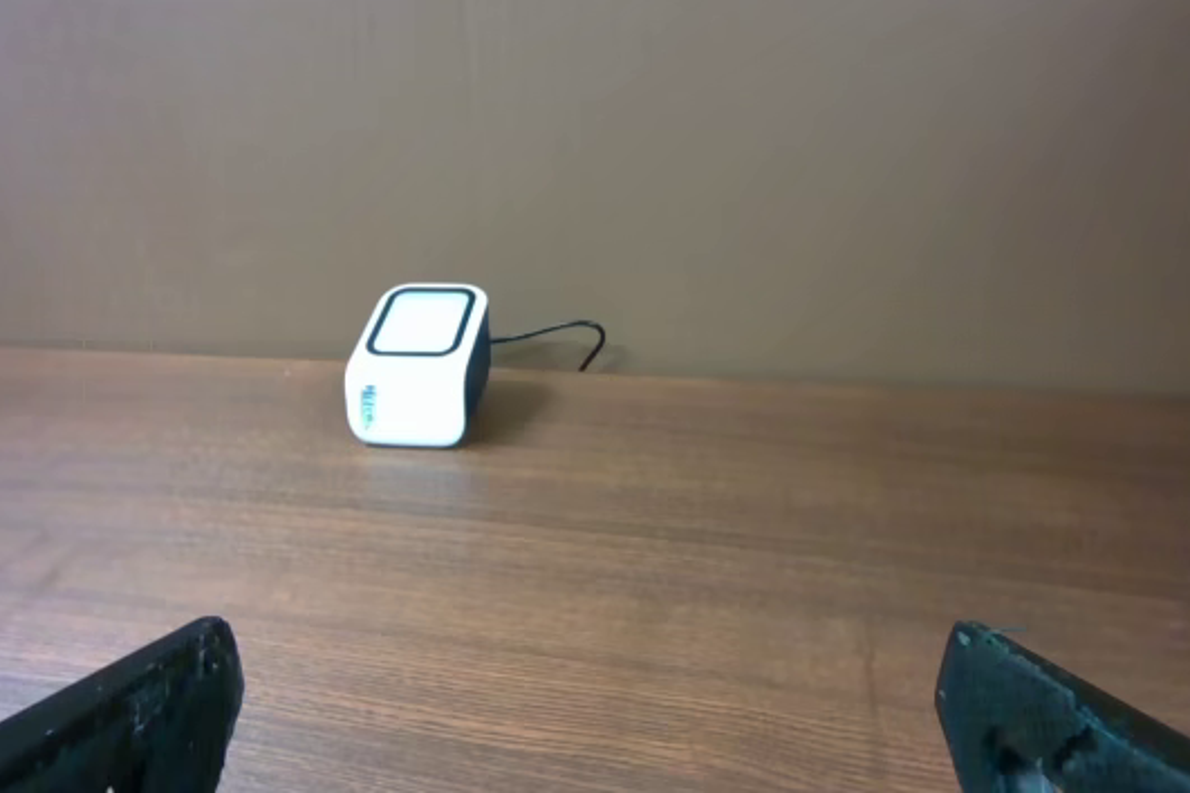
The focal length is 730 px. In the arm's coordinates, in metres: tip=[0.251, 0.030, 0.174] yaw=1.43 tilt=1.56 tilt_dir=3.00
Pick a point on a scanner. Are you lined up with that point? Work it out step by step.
Scanner: at (424, 361)
Where the gripper would land if lowered straight down: below the picture
Gap right in the picture ≈ -0.121 m
Gap up in the picture ≈ 0.401 m
Picture right, in the arm's axes = (cos(yaw), sin(yaw)) = (cos(1.43), sin(1.43)) = (0.140, 0.990)
Picture up, in the arm's axes = (-sin(yaw), cos(yaw)) = (-0.990, 0.140)
Move = gap right · picture right + gap up · picture up = -0.121 · (0.140, 0.990) + 0.401 · (-0.990, 0.140) = (-0.414, -0.064) m
Goal = tip + move = (0.251, 0.030) + (-0.414, -0.064) = (-0.163, -0.034) m
Distance to move = √((-0.414)² + (-0.064)²) = 0.419 m
Lined up (within 0.02 m)? 0.419 ≥ 0.02, so no
